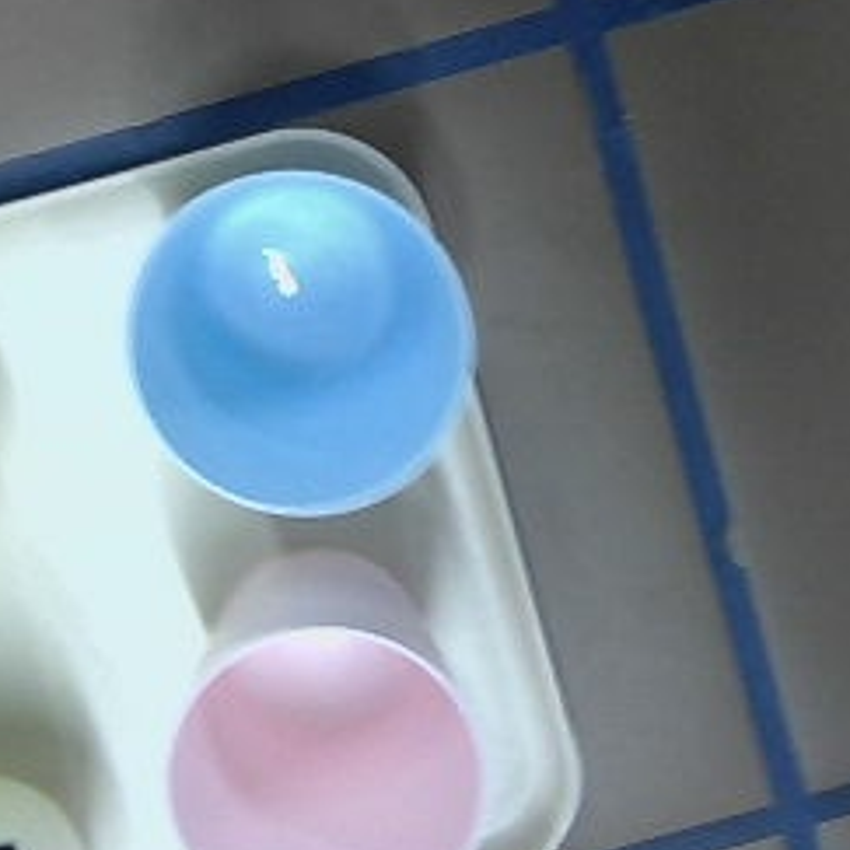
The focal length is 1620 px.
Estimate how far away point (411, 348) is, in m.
0.389
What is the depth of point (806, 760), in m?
0.475
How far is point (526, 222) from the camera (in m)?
0.441
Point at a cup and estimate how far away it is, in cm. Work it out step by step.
Location: (323, 739)
Edges: (172, 813), (453, 685)
Size in pixels = sqrt((453 - 172)^2 + (813 - 685)^2) = 309 px
Real size: about 7.3 cm
Distance = focal length * real size / size in pixels = 1620 * 7.3 / 309 = 38.3 cm
